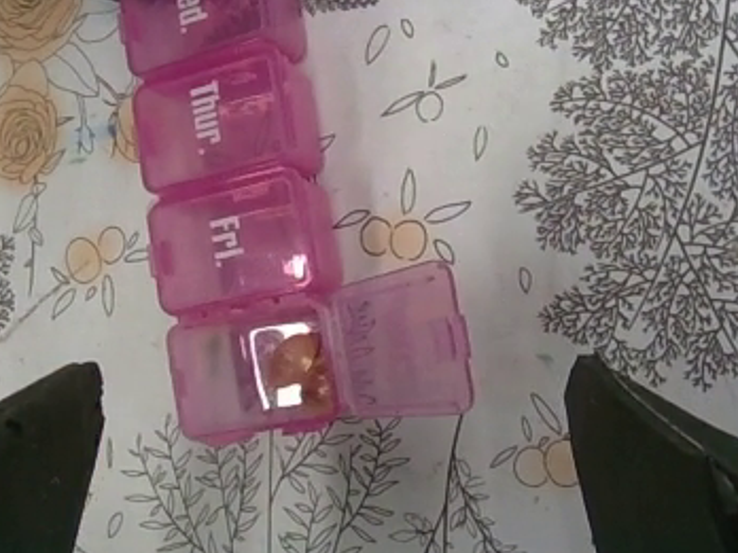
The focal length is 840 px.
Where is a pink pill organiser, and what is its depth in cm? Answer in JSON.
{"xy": [230, 113], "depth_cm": 18.5}
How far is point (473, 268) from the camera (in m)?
0.190
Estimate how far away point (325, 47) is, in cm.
20.4
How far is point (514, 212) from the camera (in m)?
0.187
